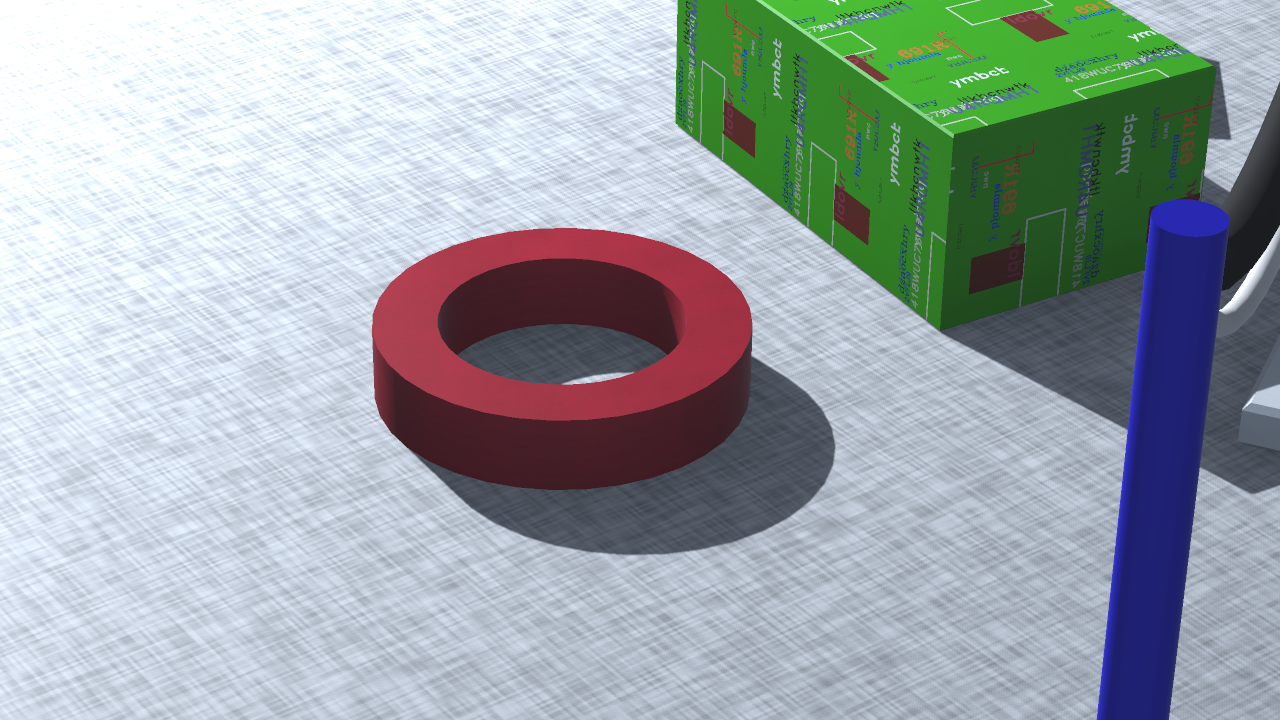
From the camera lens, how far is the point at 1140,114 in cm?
99.7

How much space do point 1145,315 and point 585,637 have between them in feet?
0.832

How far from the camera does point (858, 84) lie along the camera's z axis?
1001 mm

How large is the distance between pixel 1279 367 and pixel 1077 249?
0.088 metres

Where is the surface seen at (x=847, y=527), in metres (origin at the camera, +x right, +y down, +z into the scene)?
(0.060, 0.048, 0.901)

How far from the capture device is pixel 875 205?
3.317 feet

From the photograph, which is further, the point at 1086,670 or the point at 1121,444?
the point at 1121,444

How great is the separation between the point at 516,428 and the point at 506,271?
9.0cm

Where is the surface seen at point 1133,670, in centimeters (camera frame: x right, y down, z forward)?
(10.8, 6.8, 68.8)

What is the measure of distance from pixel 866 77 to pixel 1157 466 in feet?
1.168

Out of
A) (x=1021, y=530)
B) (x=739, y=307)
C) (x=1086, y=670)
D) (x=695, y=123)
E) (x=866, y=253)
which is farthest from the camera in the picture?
(x=695, y=123)

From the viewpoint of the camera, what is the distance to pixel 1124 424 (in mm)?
950

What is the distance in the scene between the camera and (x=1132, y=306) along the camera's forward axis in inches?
39.82

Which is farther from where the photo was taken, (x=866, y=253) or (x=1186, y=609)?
(x=866, y=253)

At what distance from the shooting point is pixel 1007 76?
39.20 inches

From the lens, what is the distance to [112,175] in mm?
1082

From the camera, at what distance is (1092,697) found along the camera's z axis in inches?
32.81
